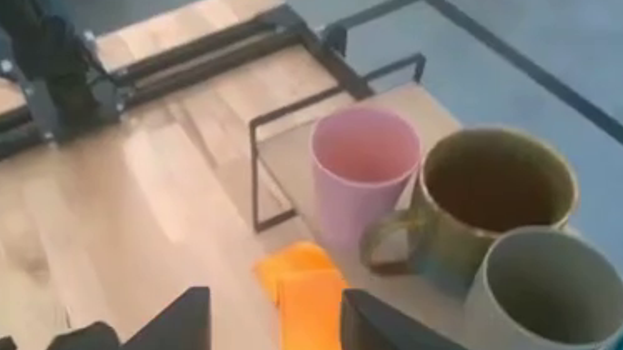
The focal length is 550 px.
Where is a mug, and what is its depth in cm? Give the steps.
Pixel: (495, 187)
Edges: (373, 271), (550, 149)
Span in pixels = sqrt((550 - 373)**2 + (271 - 149)**2) = 215 px
Actual span ~ 15.1 cm
Distance from the camera = focal length * actual span / span in pixels = 550 * 15.1 / 215 = 38.6 cm
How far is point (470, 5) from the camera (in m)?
2.234
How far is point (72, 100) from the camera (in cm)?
74.6
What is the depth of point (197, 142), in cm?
76.1
